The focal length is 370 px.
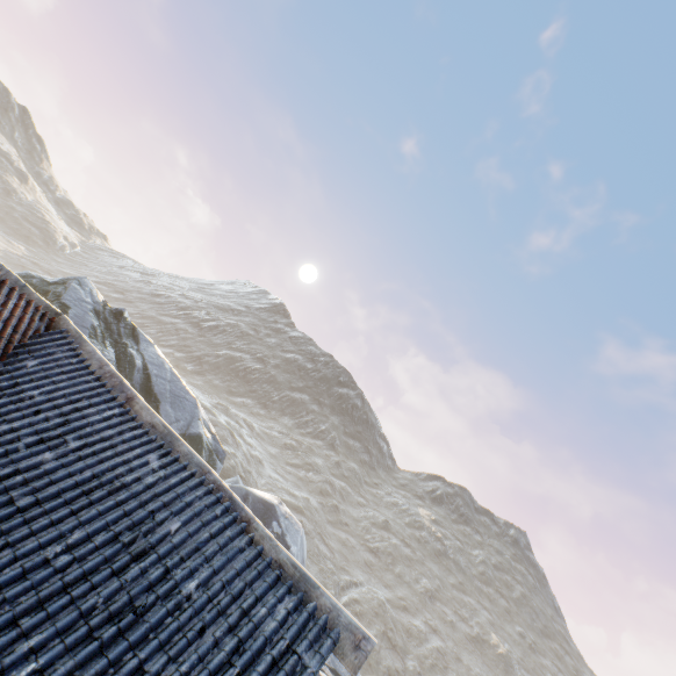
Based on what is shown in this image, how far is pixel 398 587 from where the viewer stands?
53.2m

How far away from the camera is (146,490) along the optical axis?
5.13 metres

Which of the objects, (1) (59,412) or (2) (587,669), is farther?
(2) (587,669)

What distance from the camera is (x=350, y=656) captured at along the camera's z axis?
14.2 feet

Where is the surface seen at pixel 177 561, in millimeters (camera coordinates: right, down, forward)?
(-1890, 2631, 4483)

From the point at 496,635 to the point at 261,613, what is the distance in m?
77.0

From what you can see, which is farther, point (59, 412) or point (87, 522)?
point (59, 412)

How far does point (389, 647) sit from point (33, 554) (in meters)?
45.5

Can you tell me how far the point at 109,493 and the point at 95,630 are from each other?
1.54m

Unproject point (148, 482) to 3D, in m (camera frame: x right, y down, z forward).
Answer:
(-2.59, 1.97, 5.18)

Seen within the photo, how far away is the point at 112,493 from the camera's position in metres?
4.93

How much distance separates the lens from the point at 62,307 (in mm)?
19596

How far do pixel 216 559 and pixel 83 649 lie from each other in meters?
1.42

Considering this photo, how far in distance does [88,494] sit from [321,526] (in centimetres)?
5223

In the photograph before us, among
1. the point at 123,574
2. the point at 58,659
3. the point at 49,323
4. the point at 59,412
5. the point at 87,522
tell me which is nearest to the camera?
the point at 58,659

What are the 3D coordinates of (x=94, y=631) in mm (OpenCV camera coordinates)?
(-2380, 2871, 3763)

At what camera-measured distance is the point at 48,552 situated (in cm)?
416

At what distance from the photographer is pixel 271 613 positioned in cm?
442

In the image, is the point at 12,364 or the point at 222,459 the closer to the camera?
the point at 12,364

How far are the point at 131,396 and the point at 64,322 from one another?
2.47 meters

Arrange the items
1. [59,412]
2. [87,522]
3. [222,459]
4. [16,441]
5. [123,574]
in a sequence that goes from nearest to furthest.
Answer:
[123,574], [87,522], [16,441], [59,412], [222,459]

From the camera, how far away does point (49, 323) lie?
23.8 feet

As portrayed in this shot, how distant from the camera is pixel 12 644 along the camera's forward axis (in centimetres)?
350
